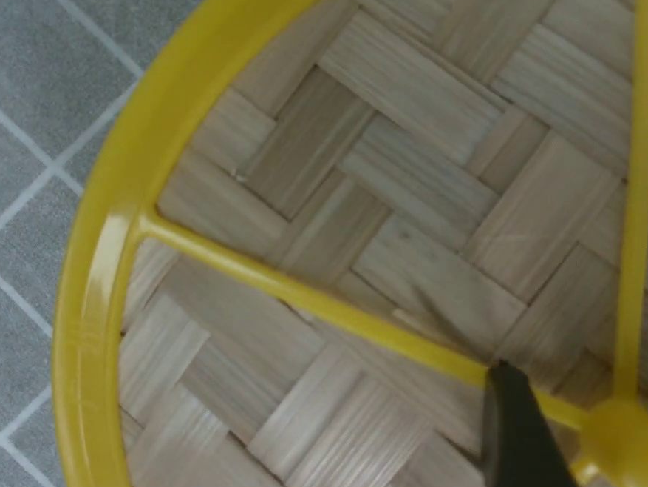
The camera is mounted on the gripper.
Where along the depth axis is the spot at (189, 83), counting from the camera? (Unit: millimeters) Roughly 138 millimetres.
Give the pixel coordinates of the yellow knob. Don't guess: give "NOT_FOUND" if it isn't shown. (634, 453)
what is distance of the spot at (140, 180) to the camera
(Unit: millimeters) I'd estimate 140 millimetres.
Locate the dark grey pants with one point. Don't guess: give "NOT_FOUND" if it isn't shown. NOT_FOUND
